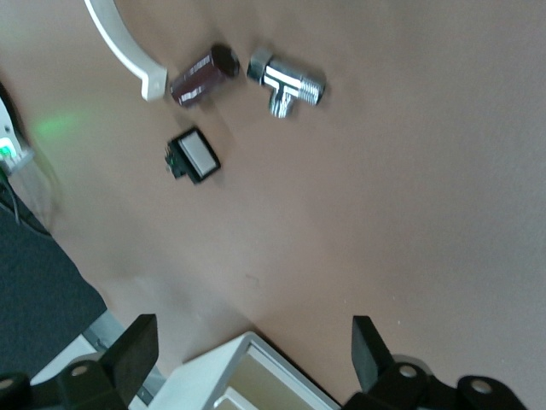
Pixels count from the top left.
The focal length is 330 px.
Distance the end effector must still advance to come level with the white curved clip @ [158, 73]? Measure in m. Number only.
0.156

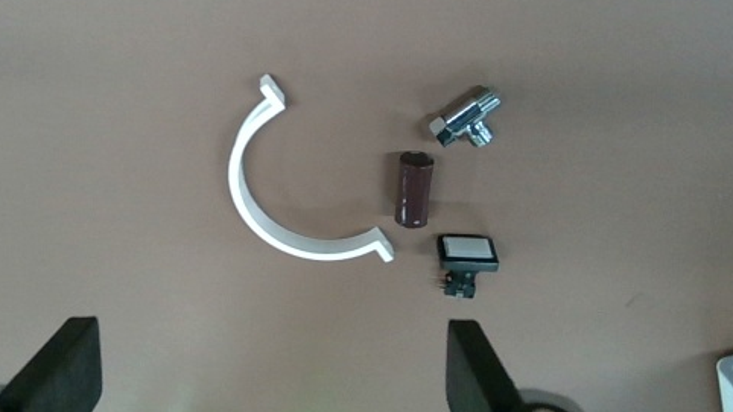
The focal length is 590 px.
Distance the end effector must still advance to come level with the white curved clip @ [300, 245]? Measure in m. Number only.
0.368

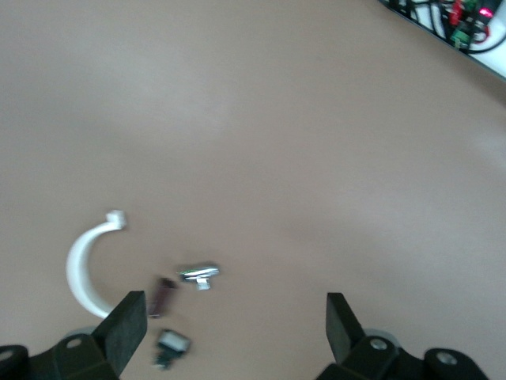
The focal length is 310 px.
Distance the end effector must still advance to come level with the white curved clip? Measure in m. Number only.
0.330

